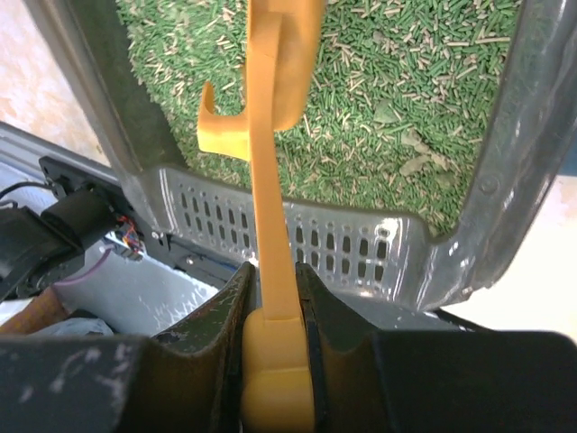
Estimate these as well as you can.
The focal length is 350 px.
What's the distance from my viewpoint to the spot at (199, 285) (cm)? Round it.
46 cm.
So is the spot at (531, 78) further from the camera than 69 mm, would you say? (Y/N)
Y.
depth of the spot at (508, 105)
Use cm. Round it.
11 cm.
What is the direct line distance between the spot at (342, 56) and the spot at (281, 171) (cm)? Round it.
10 cm.
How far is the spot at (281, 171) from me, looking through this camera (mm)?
261 mm.
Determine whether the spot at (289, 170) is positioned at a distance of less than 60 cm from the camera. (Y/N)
Y.
